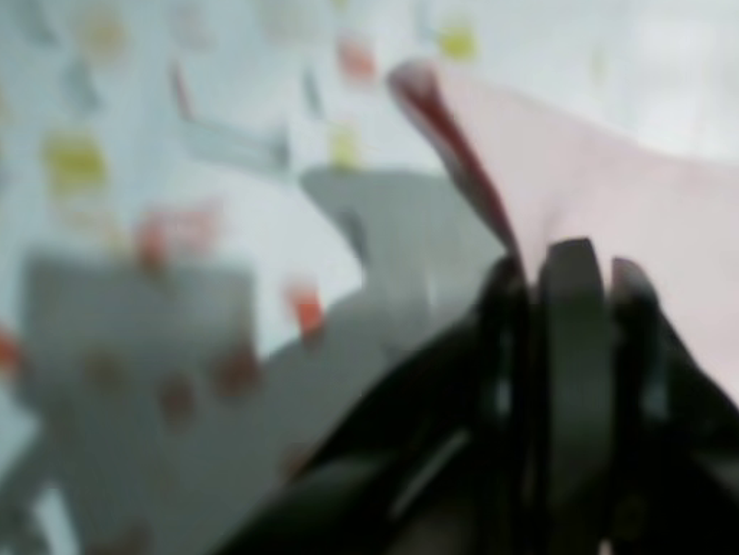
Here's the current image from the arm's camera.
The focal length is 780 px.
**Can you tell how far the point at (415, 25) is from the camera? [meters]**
0.204

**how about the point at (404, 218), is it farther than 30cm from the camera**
no

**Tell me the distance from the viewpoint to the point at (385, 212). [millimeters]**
182

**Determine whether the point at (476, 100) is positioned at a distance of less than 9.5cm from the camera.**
no

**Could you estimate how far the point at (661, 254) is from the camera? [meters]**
0.169

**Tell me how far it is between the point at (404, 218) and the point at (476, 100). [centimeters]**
3.5

